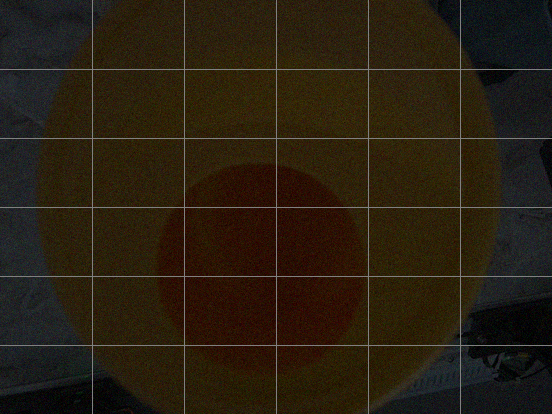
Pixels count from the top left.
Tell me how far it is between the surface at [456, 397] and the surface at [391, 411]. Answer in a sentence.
The segment joining the surface at [456, 397] and the surface at [391, 411] has a length of 0.114 m.

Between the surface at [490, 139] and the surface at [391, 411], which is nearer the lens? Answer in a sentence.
In the depth comparison of the surface at [391, 411] and the surface at [490, 139], the closer one is the surface at [490, 139].

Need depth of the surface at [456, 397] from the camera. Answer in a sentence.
From where the picture was taken, the surface at [456, 397] is about 0.534 m away.

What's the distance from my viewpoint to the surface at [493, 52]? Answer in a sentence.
The camera's distance to the surface at [493, 52] comes out to 0.295 m.

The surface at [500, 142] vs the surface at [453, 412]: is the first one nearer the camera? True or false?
True

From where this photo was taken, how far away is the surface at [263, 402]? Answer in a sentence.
The photo places the surface at [263, 402] at a depth of 0.060 m.

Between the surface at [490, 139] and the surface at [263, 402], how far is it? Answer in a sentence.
The 3D distance between the surface at [263, 402] and the surface at [490, 139] comes to 0.059 m.

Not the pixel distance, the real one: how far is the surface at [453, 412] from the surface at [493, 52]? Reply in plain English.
Straight-line distance, the surface at [453, 412] to the surface at [493, 52]: 0.502 m.

